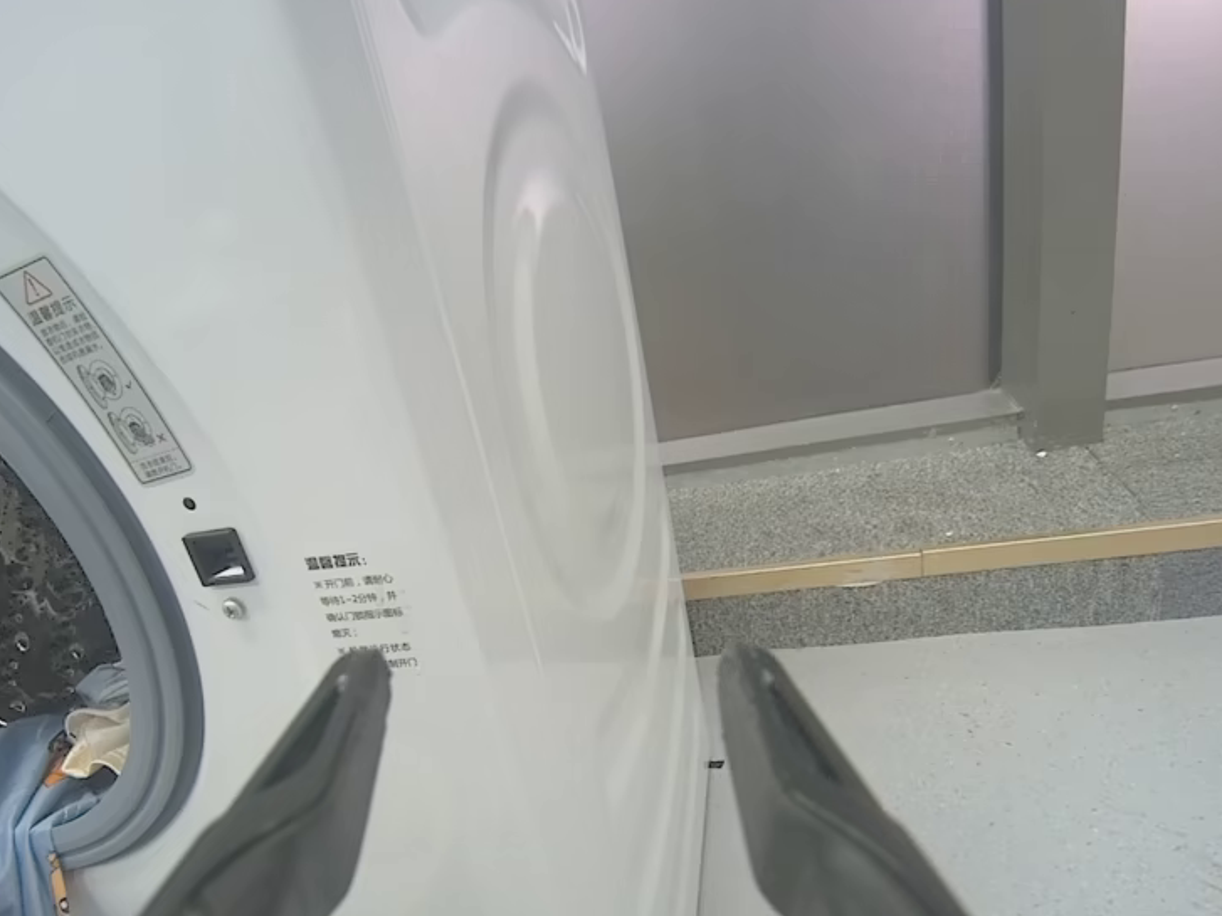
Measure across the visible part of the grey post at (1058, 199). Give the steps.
Real span ≈ 13.0 cm
Edge pixels: (999, 199), (1116, 199)
Span in pixels = 1116 - 999 = 117 px
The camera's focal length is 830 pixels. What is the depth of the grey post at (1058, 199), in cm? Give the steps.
Depth = focal length × real span / span in pixels = 830 × 13.0 / 117 = 92.2 cm
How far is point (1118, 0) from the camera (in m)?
0.850
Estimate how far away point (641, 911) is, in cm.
49.6
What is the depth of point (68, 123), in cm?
23.6
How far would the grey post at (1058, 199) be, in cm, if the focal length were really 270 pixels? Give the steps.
Depth = focal length × real span / span in pixels = 270 × 13.0 / 117 = 30.0 cm
